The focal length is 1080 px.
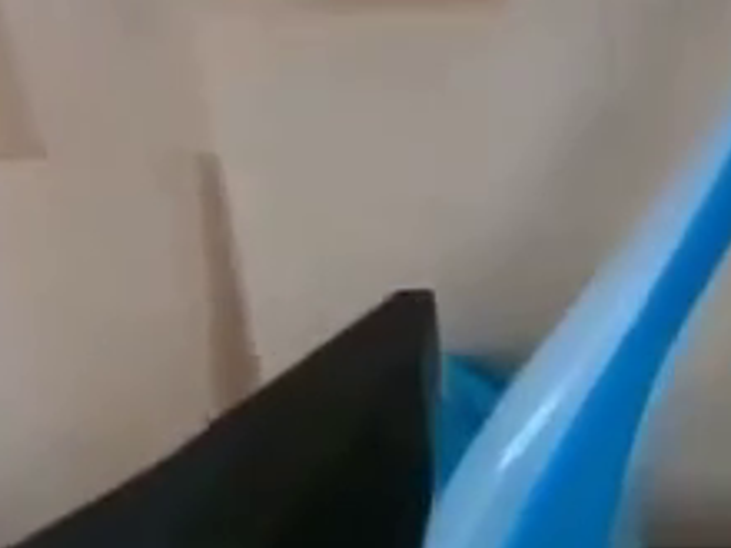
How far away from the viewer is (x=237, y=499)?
0.067m

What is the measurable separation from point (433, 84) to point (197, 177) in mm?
39

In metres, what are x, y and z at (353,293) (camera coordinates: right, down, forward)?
(-0.001, 0.003, 0.176)

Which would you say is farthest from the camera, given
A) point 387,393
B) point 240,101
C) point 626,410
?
point 240,101

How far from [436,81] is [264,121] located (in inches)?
1.04

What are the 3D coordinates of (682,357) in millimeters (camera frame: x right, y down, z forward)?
(52, 14, 173)

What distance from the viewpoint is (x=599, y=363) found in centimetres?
12.7

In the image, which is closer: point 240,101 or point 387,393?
point 387,393

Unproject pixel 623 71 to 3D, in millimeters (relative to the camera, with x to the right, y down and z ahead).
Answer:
(36, -29, 148)

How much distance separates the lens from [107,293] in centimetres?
18.2

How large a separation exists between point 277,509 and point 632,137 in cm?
10.3

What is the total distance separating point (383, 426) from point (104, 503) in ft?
0.069

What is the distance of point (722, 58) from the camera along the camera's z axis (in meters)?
0.144

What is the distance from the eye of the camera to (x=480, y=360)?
18.0cm

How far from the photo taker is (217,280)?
0.178m

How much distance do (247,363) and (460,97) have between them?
2.39 inches

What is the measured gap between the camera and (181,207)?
17.2 cm

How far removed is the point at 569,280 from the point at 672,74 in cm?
3.8

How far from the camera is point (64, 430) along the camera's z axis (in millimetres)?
200

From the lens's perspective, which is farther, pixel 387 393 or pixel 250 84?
pixel 250 84

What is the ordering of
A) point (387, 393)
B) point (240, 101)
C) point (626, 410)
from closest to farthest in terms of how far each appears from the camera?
point (387, 393)
point (626, 410)
point (240, 101)

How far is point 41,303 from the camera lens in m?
0.186

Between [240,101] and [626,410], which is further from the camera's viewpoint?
[240,101]
